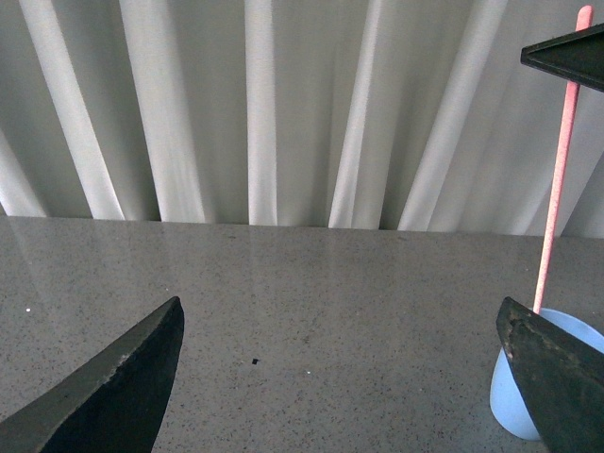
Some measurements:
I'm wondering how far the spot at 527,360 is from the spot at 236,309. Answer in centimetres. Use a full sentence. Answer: The distance of the spot at 236,309 from the spot at 527,360 is about 41.3 cm.
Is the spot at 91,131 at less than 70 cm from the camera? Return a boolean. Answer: true
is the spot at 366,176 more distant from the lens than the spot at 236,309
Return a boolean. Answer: true
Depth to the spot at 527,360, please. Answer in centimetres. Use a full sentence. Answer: The depth of the spot at 527,360 is 8.7 cm.
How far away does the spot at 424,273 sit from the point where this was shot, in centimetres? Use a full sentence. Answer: The spot at 424,273 is at a depth of 54.7 cm.
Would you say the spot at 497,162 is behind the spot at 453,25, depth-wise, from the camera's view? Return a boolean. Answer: true
